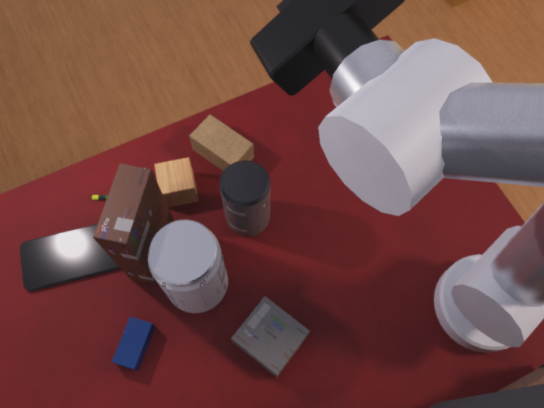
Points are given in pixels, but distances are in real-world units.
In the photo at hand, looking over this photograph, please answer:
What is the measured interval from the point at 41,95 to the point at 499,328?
175.5 cm

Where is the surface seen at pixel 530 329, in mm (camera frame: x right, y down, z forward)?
(295, 144, 606)

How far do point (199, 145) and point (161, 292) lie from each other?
22.4 cm

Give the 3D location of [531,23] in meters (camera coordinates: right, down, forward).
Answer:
(1.008, -0.700, 2.062)

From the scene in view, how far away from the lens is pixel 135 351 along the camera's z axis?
2.318 ft

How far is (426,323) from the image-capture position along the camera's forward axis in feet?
2.452

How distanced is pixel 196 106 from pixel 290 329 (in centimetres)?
132.3

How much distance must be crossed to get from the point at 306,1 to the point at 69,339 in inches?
20.98

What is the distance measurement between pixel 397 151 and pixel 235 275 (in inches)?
17.19

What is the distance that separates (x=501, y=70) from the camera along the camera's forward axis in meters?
1.974

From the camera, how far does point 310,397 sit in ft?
2.324

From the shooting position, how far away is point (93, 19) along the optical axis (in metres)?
2.046

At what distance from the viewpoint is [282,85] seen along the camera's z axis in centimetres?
54.2

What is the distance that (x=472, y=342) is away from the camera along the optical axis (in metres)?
0.705

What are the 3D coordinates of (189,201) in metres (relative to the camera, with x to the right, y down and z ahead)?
(-0.124, -0.003, 0.810)

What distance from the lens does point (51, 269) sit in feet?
2.512

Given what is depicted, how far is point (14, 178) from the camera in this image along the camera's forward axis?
1.785 m
